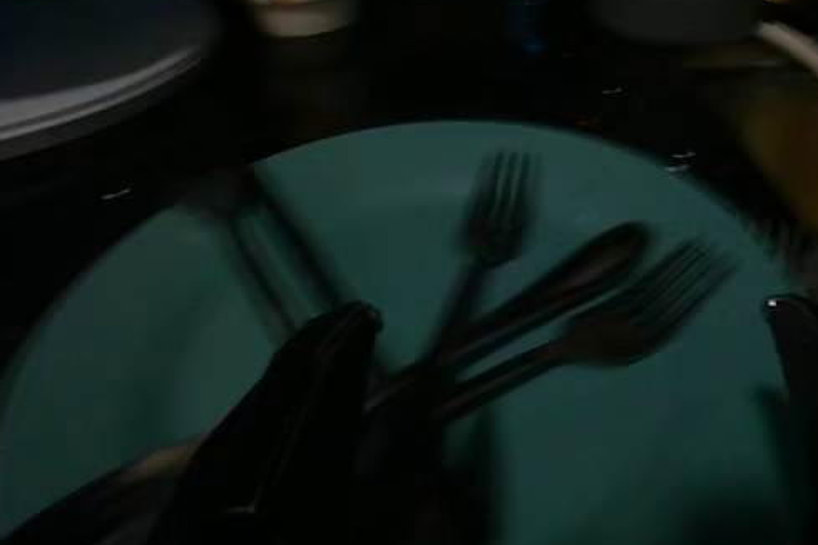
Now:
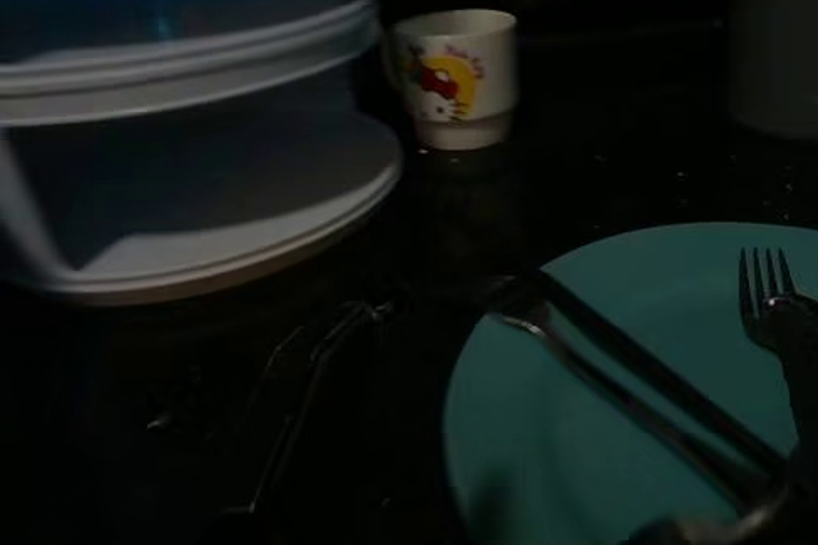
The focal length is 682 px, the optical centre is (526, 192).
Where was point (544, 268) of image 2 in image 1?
[259, 163]
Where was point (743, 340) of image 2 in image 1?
[446, 249]
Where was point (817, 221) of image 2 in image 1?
[619, 128]
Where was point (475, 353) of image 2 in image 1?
[133, 247]
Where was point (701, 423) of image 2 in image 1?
hidden
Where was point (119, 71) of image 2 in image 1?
out of view
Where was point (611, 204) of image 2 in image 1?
[412, 100]
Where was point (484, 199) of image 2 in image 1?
[285, 89]
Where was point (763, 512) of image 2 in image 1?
hidden
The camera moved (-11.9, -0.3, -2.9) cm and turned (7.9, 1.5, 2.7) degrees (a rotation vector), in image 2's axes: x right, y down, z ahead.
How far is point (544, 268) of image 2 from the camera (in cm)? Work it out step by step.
In image 1: (259, 163)
Lens distortion: small
With the camera's turn undone = (259, 163) rotated by (-7.9, -1.5, -2.7) degrees = (238, 271)
Disparity in x = 238 - 544 = -306 px
Pixels from centre = 238 - 526 = -288 px
Depth = (focal length × move right - pixels from centre × move ahead) / disparity = (682 × (-11.9) - (-288) × (-2.9)) / (-306) = (-8115.8 - 835.2) / (-306) = -8951 / (-306) = 29.3 cm
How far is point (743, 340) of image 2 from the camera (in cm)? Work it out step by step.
In image 1: (446, 249)
Lens distortion: small
With the camera's turn undone = (446, 249) rotated by (-7.9, -1.5, -2.7) degrees = (431, 350)
Disparity in x = 431 - 743 = -312 px
Pixels from centre = 431 - 526 = -95 px
Depth = (focal length × move right - pixels from centre × move ahead) / disparity = (682 × (-11.9) - (-95) × (-2.9)) / (-312) = (-8115.8 - 275.5) / (-312) = -8391.3 / (-312) = 26.9 cm
